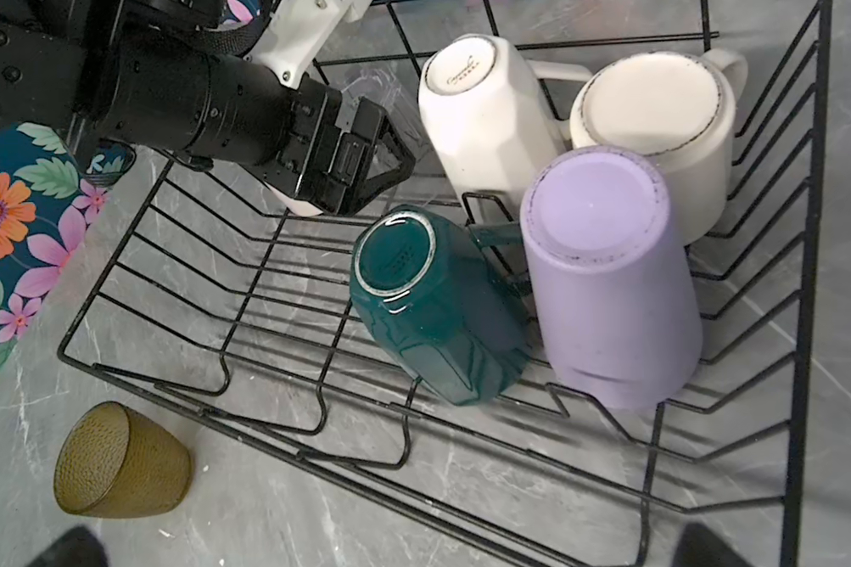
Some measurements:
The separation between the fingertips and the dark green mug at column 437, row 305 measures 0.20 m.
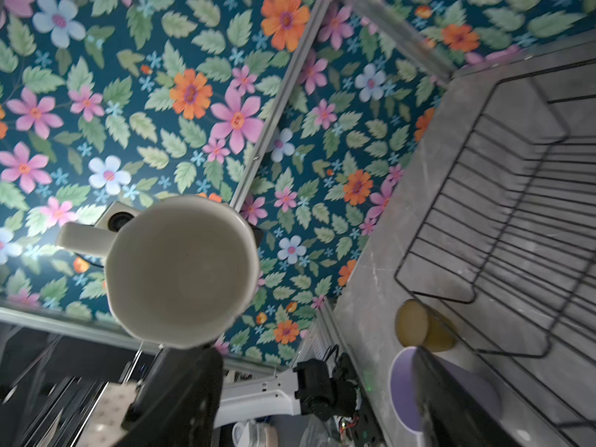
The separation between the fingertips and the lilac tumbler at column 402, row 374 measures 0.33 m.
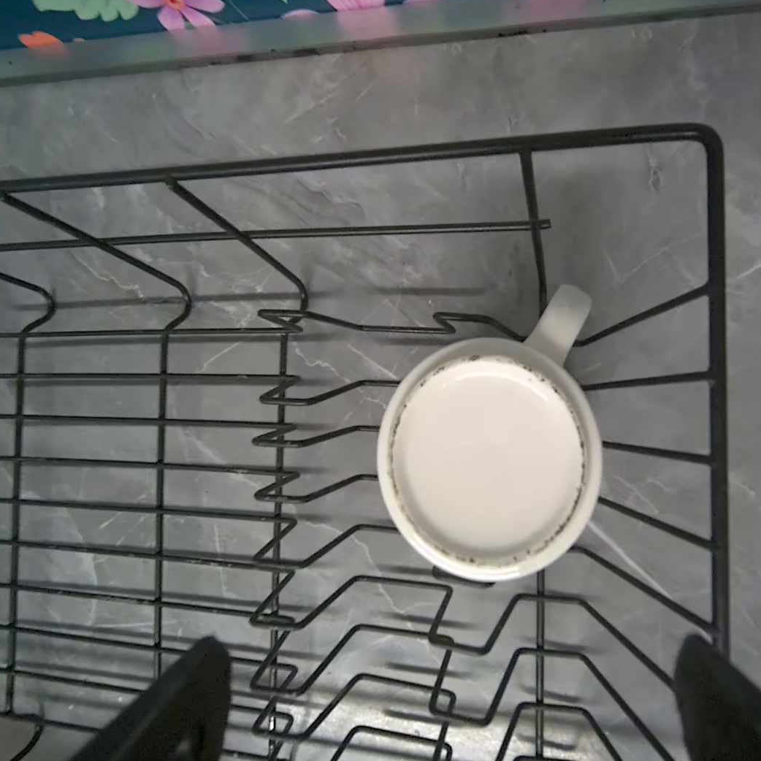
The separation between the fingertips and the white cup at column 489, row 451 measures 0.08 m.
